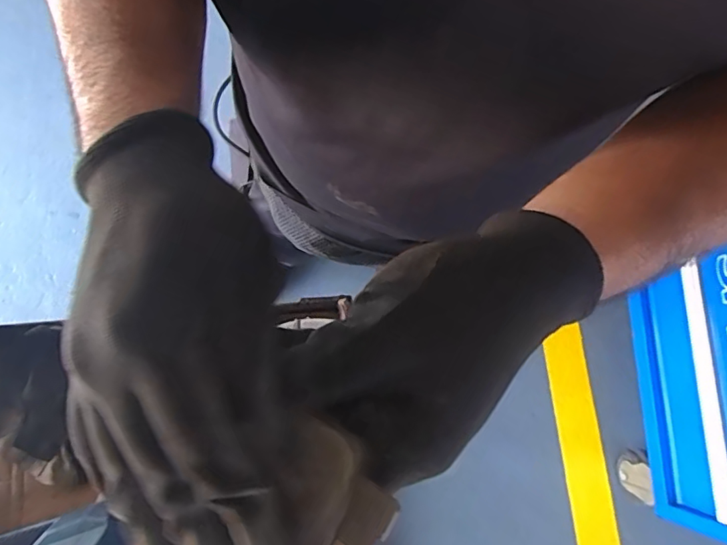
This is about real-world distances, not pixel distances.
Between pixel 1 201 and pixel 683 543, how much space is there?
2.100 meters

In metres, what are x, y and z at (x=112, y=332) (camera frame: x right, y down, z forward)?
(-0.078, 0.019, 0.151)

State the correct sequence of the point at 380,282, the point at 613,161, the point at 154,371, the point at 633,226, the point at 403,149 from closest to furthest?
the point at 154,371
the point at 380,282
the point at 633,226
the point at 613,161
the point at 403,149

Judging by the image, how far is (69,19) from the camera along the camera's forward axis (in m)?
0.233

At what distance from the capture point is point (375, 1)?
22.2 centimetres

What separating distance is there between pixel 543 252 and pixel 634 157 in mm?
79

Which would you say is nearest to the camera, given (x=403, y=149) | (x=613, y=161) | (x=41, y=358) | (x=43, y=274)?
(x=613, y=161)

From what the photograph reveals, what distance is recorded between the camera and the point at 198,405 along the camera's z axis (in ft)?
0.516

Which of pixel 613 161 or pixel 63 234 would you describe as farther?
pixel 63 234

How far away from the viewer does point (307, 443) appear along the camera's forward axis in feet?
0.603

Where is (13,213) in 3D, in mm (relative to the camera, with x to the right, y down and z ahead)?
(-936, -158, 1266)

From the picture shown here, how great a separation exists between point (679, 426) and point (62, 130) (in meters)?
1.737

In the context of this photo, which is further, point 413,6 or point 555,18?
point 413,6

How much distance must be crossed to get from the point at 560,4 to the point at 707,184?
102 millimetres

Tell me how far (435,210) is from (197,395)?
0.224 metres

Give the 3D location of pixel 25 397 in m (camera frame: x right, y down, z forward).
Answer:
(-0.304, 0.113, 0.428)

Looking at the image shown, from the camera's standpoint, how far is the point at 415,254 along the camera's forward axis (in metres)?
0.189

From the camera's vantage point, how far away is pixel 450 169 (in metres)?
0.296

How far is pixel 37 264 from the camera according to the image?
125.6 centimetres

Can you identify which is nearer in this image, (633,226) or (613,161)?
(633,226)

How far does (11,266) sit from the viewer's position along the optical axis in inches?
49.15

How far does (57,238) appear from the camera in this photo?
1283mm

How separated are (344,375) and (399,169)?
0.173 meters
